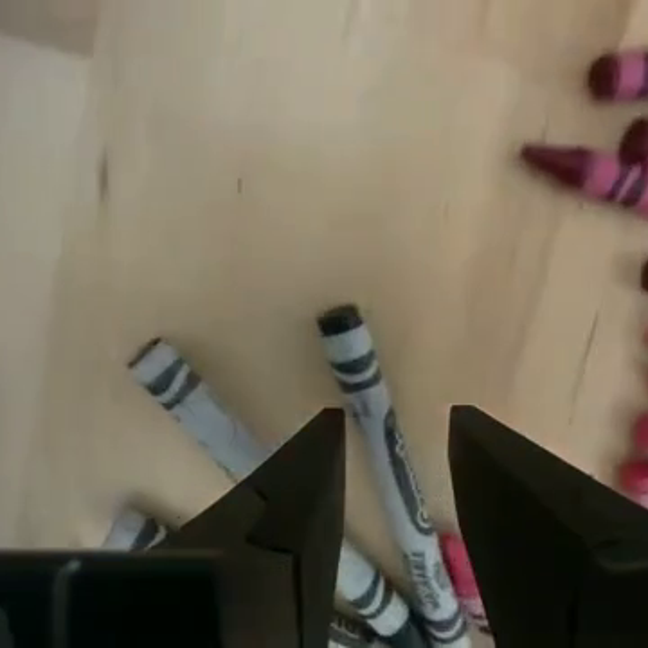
What lateral offset do the fingertips have to make up to be aligned with the grey crayon at (x=346, y=341)? Roughly is fine. Write numbers in words. left: one centimetre
In the direction the fingers point, how far is the grey crayon at (x=346, y=341) ahead of the jaws? Roughly is fine. Write numbers in words. one centimetre
As the gripper's camera sees it, which way, up or down, to aim at the grey crayon at (x=346, y=341)? up
